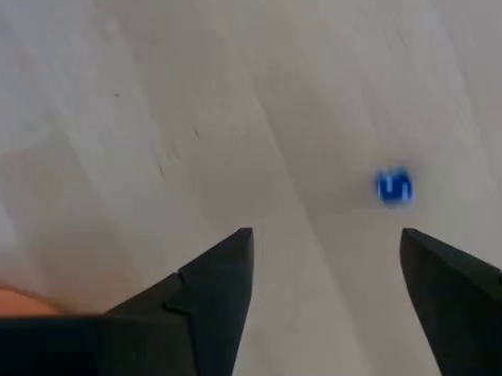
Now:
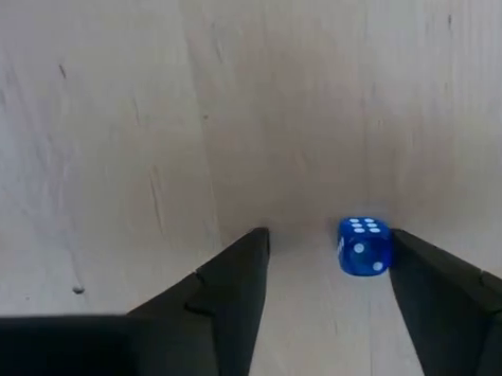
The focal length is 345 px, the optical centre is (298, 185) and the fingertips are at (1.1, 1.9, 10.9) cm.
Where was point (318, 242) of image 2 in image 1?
[365, 192]
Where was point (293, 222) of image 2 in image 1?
[346, 182]
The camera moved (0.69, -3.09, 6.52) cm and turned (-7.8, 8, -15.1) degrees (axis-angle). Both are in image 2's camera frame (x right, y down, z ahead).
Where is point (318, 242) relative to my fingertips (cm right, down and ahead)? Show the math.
Same point in image 1: (365, 192)
Lens distortion: small
Corrected for the turn = (365, 192) rotated by (7.8, -8, 15.1) degrees = (319, 156)
Parallax in y = 156 - 242 = -86 px
Pixels from centre = 156 - 185 = -29 px
Depth = (focal length * move down - pixels from centre * move ahead) / parallax = (345 * (-3.09) - (-29) * 6.52) / (-86) = (-1066.05 - (-189.08)) / (-86) = -876.97 / (-86) = 10.2 cm
Right of the camera = (x - centre x) * depth / focal length = (318 - 298) * 10.2 / 345 = 0.6 cm
Down from the camera = (y - centre y) * depth / focal length = (242 - 185) * 10.2 / 345 = 1.7 cm
Offset = (right, down, depth) - fingertips = (0.6, 1.7, 10.2) - (1.1, 1.9, 10.9) = (-0.5, -0.2, -0.7) cm
If I closed now, would that point be between the fingertips? yes
